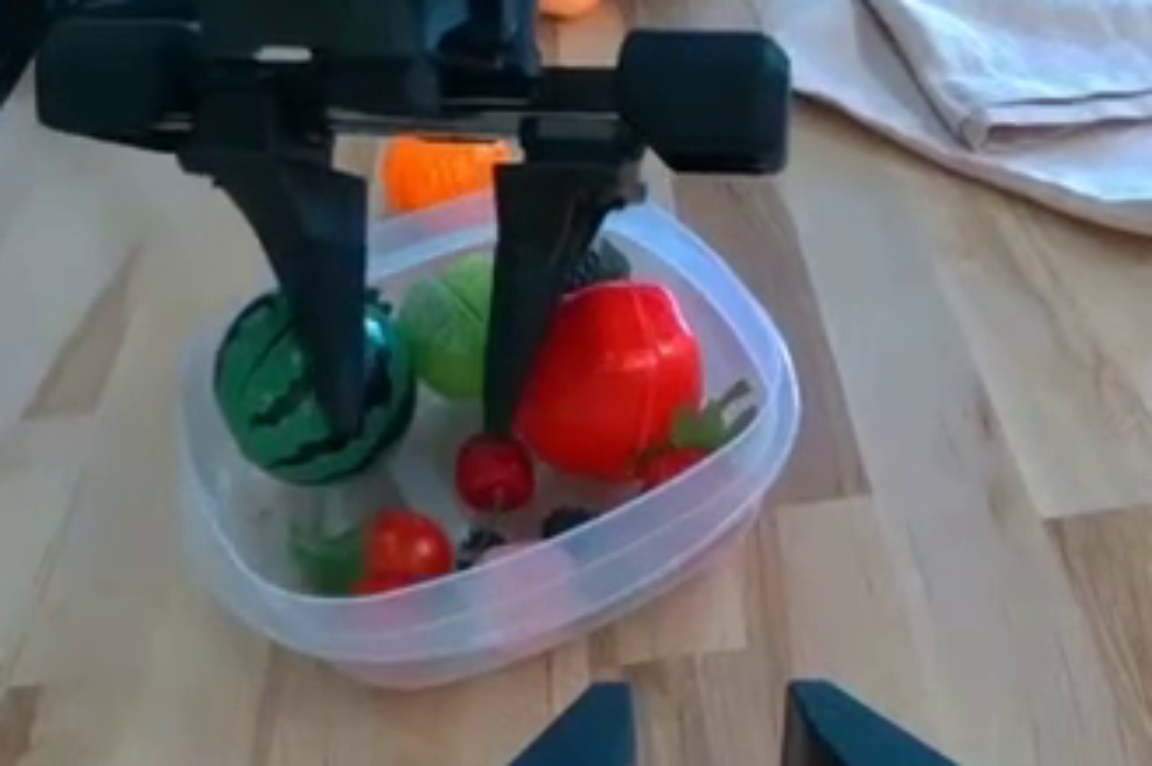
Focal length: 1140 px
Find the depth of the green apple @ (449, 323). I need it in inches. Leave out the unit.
12.9
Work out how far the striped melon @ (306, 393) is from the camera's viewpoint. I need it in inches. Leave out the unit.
12.1
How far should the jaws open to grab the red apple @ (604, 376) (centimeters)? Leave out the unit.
4.4
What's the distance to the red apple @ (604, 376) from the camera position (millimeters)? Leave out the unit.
303
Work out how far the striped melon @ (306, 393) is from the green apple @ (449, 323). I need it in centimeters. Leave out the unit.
4.8
